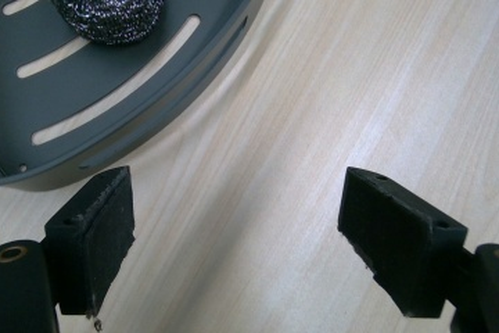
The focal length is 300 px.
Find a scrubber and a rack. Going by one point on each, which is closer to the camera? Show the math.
Scrubber: pixel (107, 17), depth ≈ 14.5 cm
Rack: pixel (0, 104), depth ≈ 16.8 cm
Depths: 14.5 < 16.8
Closer: scrubber
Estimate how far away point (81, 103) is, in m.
0.17
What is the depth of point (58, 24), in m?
0.17
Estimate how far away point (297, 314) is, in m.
0.16
